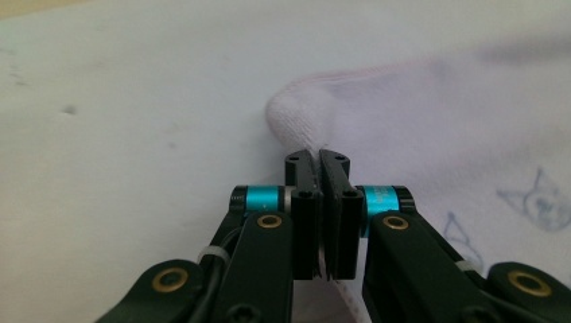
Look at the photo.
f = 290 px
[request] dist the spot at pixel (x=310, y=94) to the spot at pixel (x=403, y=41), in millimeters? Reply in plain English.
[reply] That's roughly 85 mm.
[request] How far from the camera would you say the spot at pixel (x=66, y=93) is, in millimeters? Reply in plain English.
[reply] Close to 151 mm.
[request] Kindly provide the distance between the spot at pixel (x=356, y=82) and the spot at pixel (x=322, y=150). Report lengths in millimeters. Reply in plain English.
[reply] ~71 mm
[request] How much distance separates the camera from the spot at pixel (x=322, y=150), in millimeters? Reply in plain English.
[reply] About 110 mm from the camera.
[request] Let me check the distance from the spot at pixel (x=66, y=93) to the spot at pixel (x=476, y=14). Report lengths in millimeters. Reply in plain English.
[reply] I get 261 mm.
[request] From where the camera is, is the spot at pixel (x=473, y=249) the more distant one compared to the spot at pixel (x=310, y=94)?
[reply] no
